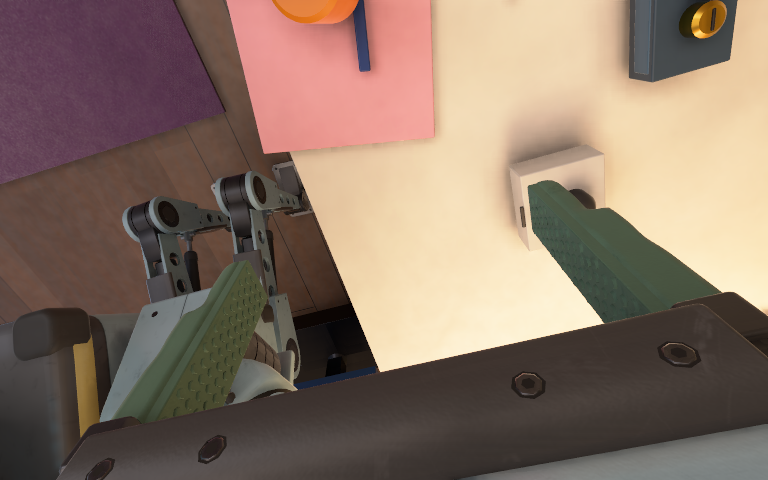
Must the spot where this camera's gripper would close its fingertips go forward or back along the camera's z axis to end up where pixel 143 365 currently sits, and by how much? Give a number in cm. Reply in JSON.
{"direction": "forward", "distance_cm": 21.5}

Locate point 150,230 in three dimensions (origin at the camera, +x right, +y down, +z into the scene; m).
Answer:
(-0.544, -0.022, 0.898)

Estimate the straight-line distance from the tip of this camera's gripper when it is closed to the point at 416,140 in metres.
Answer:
0.37

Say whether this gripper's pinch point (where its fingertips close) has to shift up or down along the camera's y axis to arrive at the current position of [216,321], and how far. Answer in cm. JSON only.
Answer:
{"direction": "down", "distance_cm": 2.4}

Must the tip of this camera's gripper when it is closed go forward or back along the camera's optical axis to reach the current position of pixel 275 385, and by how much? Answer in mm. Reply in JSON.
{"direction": "forward", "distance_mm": 234}

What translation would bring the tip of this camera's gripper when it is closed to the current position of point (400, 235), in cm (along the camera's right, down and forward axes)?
(2.2, -0.9, 40.9)

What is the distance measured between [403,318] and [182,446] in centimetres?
58.2

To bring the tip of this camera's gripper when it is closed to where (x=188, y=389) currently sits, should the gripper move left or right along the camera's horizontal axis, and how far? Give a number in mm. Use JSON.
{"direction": "left", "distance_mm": 54}

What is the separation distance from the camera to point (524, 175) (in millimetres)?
463

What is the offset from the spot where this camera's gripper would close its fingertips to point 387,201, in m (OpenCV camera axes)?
(0.003, -0.056, 0.383)

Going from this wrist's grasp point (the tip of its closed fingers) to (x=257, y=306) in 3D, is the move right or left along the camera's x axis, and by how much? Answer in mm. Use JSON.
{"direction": "left", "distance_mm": 51}

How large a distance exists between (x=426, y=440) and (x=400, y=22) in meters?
0.46

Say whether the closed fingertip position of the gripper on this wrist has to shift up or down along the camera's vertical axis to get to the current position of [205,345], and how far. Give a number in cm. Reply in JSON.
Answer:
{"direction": "down", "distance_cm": 2.9}

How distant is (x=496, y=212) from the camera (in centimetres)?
54.7

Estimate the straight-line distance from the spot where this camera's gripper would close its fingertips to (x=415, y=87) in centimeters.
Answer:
35.8

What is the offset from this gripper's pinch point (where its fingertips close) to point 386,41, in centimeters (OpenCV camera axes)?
(0.1, -22.6, 28.2)

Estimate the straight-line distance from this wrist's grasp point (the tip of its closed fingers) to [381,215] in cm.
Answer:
39.5

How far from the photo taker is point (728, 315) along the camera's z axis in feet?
0.23

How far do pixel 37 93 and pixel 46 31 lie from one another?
19.1 centimetres

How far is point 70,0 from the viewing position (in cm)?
106.1
